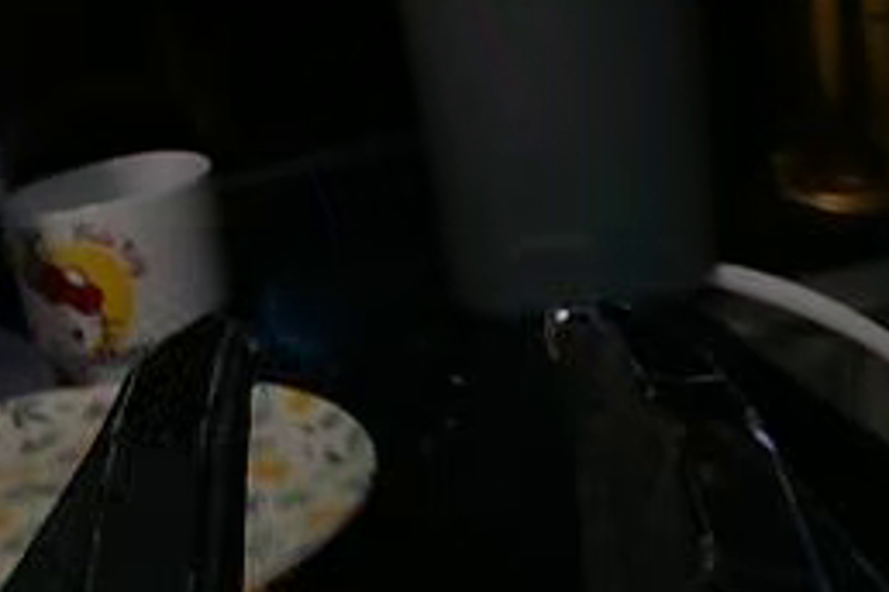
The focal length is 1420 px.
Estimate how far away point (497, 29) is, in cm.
52.0
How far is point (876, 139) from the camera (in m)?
0.612
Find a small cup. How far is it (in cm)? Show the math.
Position in the image: (111, 239)
Edge pixels: (23, 292), (214, 233)
Span in pixels = sqrt((214 - 23)^2 + (292 - 233)^2) = 200 px
True span: about 7.6 cm
Depth = focal length * true span / span in pixels = 1420 * 7.6 / 200 = 54.0 cm
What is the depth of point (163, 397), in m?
0.093
